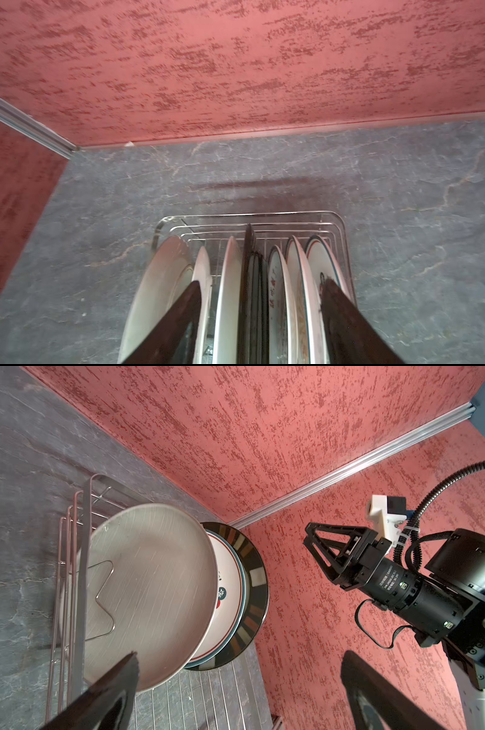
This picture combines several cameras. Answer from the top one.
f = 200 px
Input: As seen in the photo, which lies farther from the camera: the spot at pixel <66, 136> or the spot at pixel <15, 339>? Format: JSON
Output: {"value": "spot at pixel <66, 136>"}
Input: As seen in the photo, which lies farther from the camera: the spot at pixel <34, 191> or the spot at pixel <356, 213>? Format: JSON
Output: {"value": "spot at pixel <34, 191>"}
Input: As seen in the photo, which lies farther from the camera: the spot at pixel <93, 134> or the spot at pixel <283, 64>? Format: JSON
Output: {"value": "spot at pixel <93, 134>"}
Input: For this image, determine the depth of the spot at pixel <145, 162>. [inches] Format: JSON
Output: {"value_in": 23.2}
Input: How far is the spot at pixel <283, 64> to the spot at pixel <15, 339>, in inches? Format: JSON
Output: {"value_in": 29.6}
Input: how far is the spot at pixel <356, 213> from the spot at pixel <145, 162> in real life
[inches] Format: JSON
Output: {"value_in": 21.3}
